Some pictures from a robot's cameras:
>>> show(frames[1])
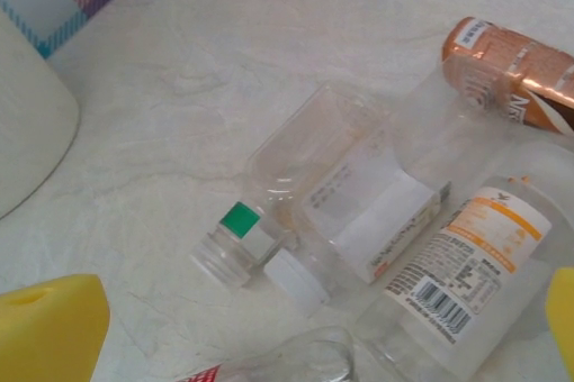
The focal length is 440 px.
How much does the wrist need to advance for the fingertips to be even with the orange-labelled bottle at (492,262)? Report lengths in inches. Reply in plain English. About 3.8 inches along the axis.
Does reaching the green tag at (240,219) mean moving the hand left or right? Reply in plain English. Hmm, left.
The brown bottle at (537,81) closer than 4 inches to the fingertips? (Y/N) N.
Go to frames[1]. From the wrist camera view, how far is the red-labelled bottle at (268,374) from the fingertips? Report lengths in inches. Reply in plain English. Around 6.0 inches to the red-labelled bottle at (268,374).
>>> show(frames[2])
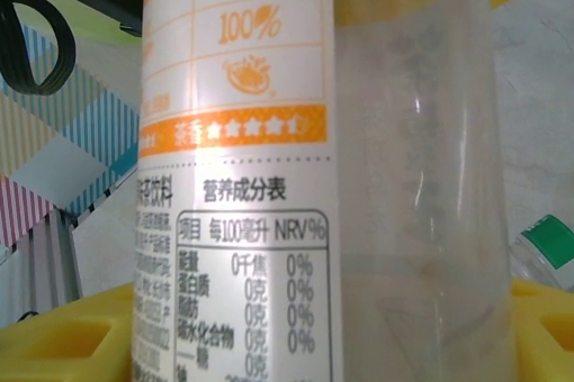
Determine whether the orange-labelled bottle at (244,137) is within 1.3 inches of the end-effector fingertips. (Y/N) N.
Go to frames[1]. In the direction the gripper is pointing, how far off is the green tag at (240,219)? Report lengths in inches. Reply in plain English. Close to 6.4 inches.
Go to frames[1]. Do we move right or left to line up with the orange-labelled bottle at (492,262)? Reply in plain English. My answer: right.
